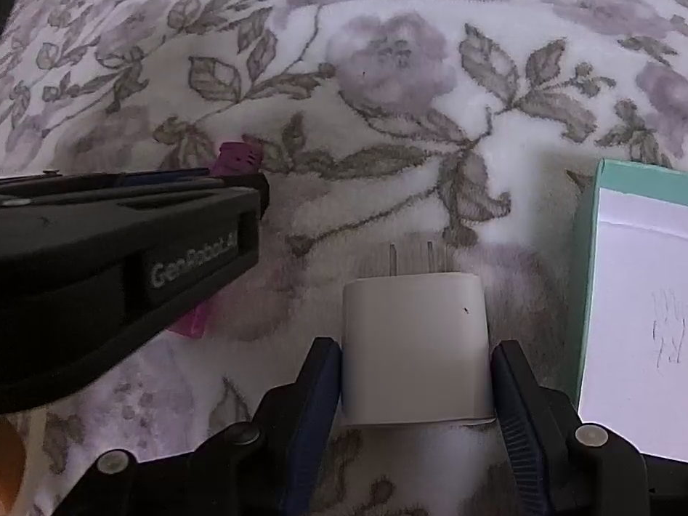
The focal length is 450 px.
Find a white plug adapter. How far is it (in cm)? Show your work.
Pixel: (415, 349)
Opposite edges: (340, 334), (488, 329)
Apparent span = sqrt((488 - 340)^2 + (334 - 329)^2) = 148 px
Actual span ≈ 3.9 cm
Depth = focal length * actual span / apparent span = 450 * 3.9 / 148 = 11.9 cm
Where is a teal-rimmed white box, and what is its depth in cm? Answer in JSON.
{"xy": [611, 186], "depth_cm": 14.2}
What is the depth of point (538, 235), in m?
0.16
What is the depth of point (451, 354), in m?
0.11
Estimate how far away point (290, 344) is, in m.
0.14
